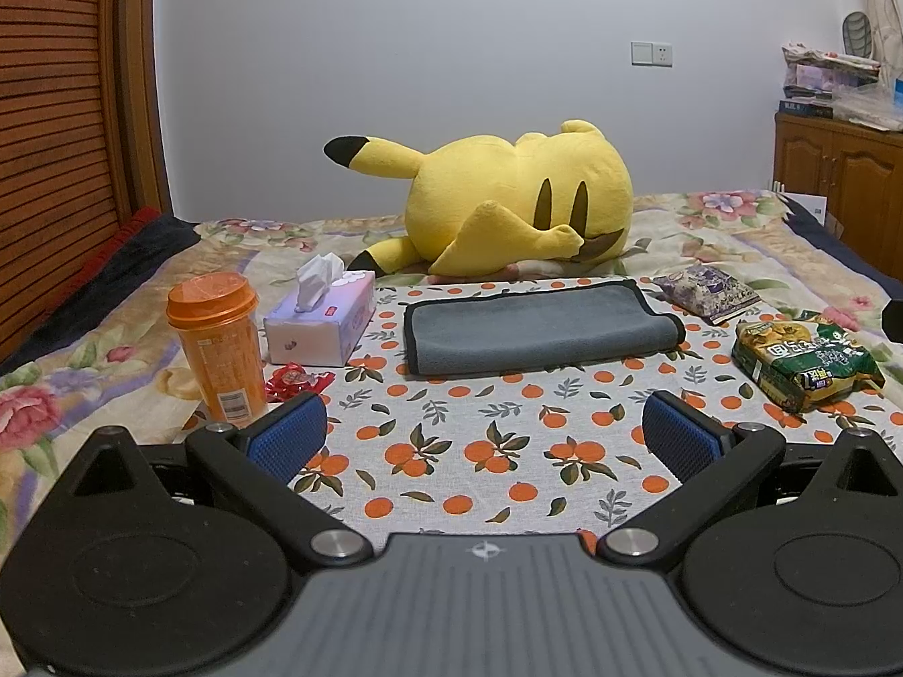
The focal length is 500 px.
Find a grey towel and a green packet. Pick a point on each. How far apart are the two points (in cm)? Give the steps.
Grey towel: at (537, 330), depth ~ 55.6 cm
Green packet: at (806, 360), depth ~ 41.1 cm
Difference in the image plane ~ 25.5 cm
Depth difference = 55.6 - 41.1 = 14.5 cm
Total distance = sqrt(difference in the image plane**2 + depth difference**2) = sqrt(25.5**2 + 14.5**2) = 29.3 cm
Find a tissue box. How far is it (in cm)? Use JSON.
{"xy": [323, 320], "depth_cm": 49.9}
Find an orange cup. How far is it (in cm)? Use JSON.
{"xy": [219, 343], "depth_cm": 35.8}
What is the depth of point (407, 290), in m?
0.723
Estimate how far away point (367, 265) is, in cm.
82.4
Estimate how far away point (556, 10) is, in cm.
164.4
